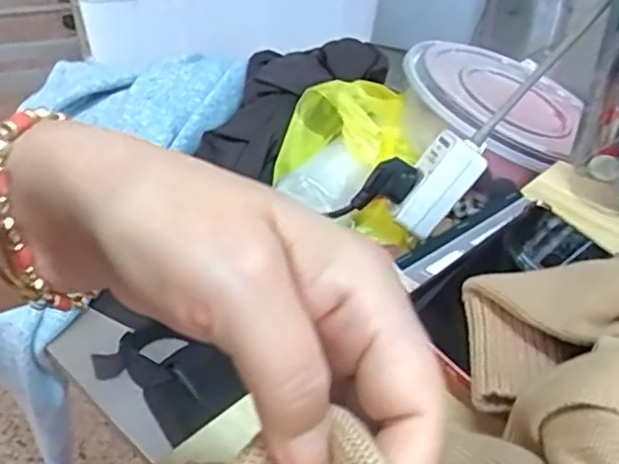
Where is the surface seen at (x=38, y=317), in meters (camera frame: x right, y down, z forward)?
(-0.253, 0.080, 0.617)

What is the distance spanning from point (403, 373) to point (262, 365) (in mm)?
36

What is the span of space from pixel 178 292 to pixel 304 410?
1.67 inches

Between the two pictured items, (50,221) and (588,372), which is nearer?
(50,221)

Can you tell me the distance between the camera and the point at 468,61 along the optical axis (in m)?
0.73

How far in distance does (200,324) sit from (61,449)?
0.58m

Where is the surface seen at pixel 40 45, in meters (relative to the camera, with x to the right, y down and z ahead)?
(-0.863, -0.600, 2.115)

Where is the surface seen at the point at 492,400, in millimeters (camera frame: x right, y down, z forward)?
(94, 87, 339)

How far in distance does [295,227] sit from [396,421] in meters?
0.06

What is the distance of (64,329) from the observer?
0.61 metres

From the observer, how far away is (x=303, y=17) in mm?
1383

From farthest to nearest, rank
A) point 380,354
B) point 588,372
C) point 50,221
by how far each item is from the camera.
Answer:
point 588,372, point 50,221, point 380,354

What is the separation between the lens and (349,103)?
639 millimetres

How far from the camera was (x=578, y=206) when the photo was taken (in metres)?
0.52

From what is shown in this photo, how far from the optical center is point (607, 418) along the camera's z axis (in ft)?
0.88

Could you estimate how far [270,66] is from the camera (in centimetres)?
77.1

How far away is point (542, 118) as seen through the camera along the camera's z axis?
0.67 meters

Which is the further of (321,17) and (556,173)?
(321,17)

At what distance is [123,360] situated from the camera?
1.897 feet

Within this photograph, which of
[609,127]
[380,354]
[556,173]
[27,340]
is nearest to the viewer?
[380,354]

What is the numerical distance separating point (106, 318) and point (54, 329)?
0.157ft

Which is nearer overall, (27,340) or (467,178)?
(467,178)

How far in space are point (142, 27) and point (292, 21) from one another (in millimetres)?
308
